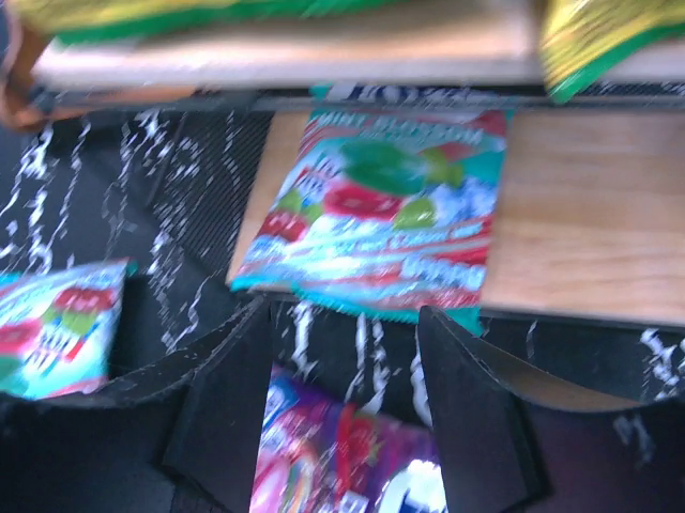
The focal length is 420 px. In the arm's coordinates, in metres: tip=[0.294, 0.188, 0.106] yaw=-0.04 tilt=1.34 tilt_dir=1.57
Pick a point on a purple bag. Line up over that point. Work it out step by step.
Purple bag: at (343, 461)
Spot straight below the gripper: (375, 372)
Offset right in the picture ≈ -0.012 m
Offset up in the picture ≈ -0.046 m
Picture right, in the arm's axes = (cos(yaw), sin(yaw)) = (cos(-0.04), sin(-0.04)) = (0.999, -0.040)
Picture up, in the arm's axes = (-sin(yaw), cos(yaw)) = (0.040, 0.999)
Move = offset right × picture right + offset up × picture up = -0.012 × (0.999, -0.040) + (-0.046) × (0.040, 0.999) = (-0.014, -0.045) m
Goal = tip + move = (0.294, 0.188) + (-0.014, -0.045) = (0.280, 0.143) m
Distance to move = √((-0.014)² + (-0.045)²) = 0.047 m
Lined up before moving (within 0.02 m)? 0.047 ≥ 0.02, so no
